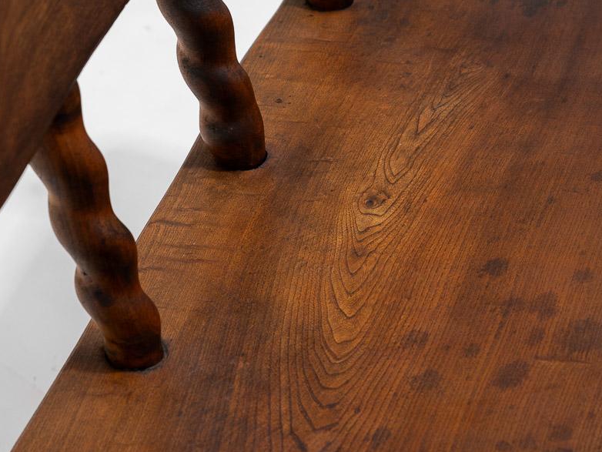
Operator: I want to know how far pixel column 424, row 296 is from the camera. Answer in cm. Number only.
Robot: 184.2
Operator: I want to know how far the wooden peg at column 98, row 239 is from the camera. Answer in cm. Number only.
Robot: 174.4
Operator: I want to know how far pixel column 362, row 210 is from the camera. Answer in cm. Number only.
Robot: 194.1
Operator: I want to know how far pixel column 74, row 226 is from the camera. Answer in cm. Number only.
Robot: 174.1
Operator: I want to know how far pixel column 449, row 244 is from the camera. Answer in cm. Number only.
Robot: 189.0
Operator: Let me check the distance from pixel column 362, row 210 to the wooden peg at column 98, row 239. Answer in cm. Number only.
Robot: 29.4
